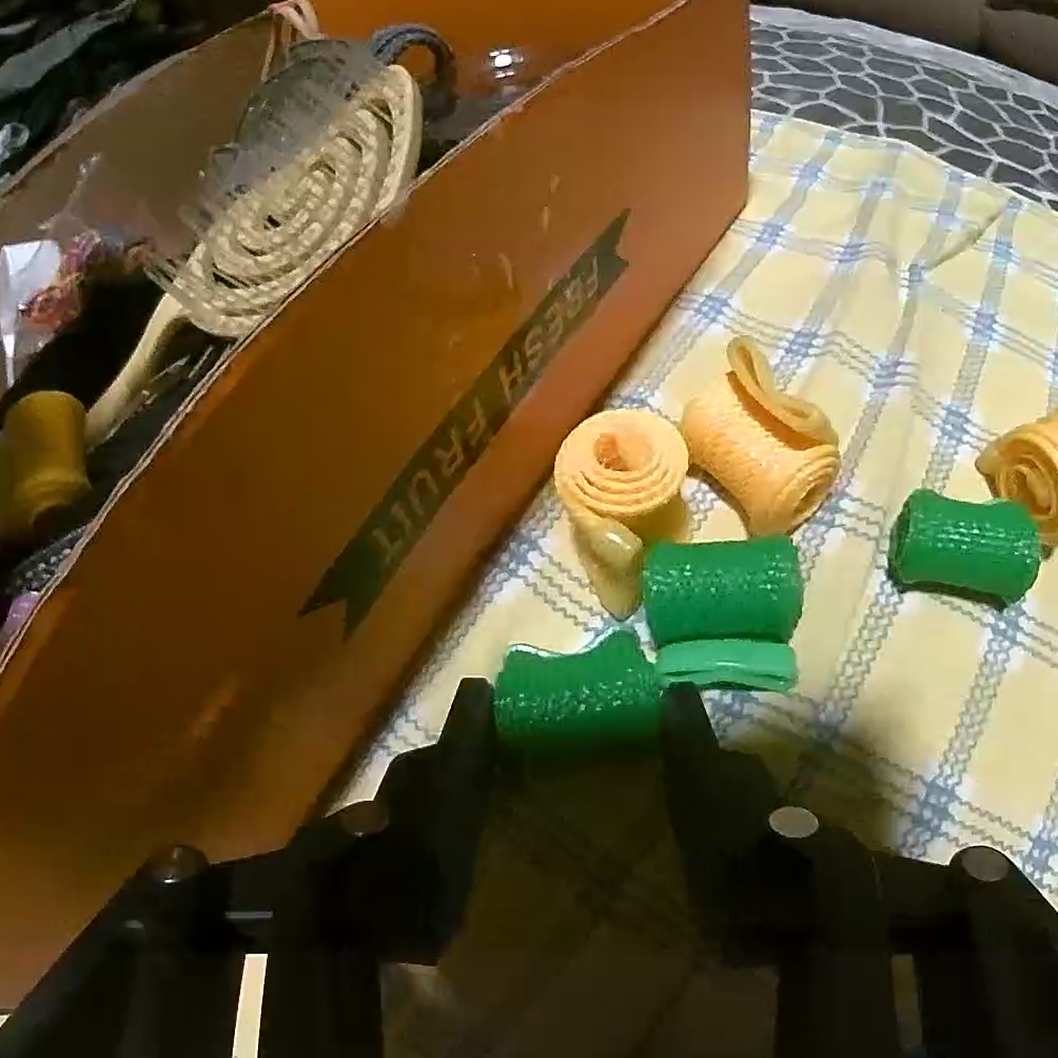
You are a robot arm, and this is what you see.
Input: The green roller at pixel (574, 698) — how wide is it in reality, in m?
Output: ~0.019 m
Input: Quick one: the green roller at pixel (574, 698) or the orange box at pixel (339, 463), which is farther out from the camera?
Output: the green roller
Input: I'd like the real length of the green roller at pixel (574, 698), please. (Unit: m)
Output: ~0.030 m
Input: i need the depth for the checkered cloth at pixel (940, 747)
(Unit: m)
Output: ~0.111 m
